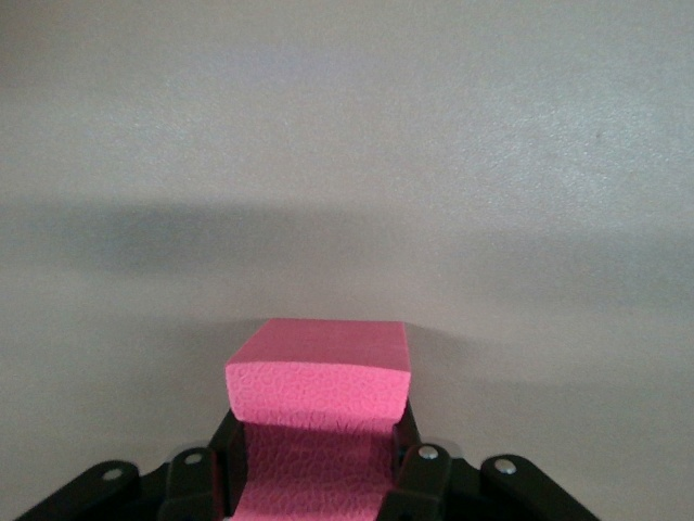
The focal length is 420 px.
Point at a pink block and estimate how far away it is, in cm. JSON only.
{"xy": [317, 385], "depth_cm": 12.9}
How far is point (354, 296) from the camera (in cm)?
18.6
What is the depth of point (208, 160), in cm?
18.1
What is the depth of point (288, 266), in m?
0.19
